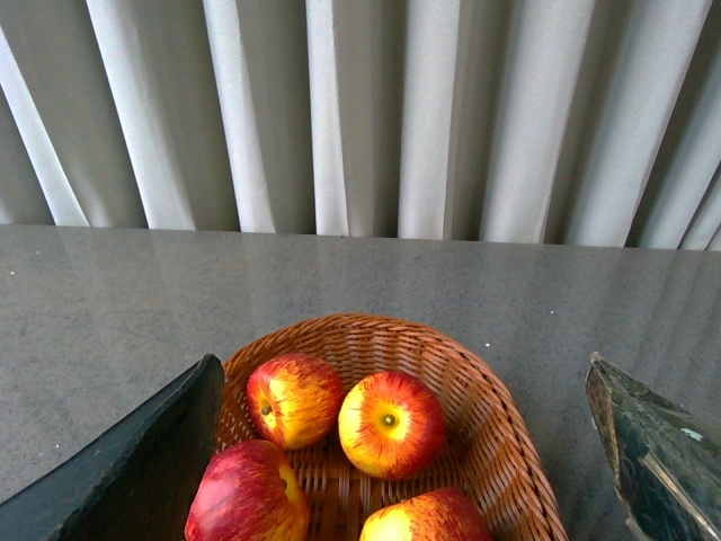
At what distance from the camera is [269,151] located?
0.642 meters

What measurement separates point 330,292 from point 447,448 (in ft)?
0.872

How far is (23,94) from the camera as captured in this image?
1.966 feet

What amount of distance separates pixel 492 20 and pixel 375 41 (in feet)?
0.475

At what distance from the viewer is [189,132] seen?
65.8cm

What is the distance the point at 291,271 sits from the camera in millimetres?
608

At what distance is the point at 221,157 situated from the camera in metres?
0.701

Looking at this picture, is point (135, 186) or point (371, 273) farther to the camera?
point (135, 186)

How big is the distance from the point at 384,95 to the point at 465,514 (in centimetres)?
52.6

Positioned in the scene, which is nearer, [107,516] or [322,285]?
[107,516]

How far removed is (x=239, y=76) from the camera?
0.571m

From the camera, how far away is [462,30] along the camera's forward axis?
0.522 meters

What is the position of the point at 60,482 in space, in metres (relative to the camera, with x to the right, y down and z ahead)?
(-0.042, 0.029, 0.062)

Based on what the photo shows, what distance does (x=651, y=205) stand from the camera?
65.5 cm

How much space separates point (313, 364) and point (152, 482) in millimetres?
257

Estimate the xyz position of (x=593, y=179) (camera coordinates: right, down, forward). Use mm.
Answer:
(334, -139, 638)

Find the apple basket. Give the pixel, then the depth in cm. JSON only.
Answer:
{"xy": [495, 395], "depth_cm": 31.9}

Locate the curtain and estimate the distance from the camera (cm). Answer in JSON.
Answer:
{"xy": [361, 113], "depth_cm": 59.6}

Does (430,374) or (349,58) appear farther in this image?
(349,58)
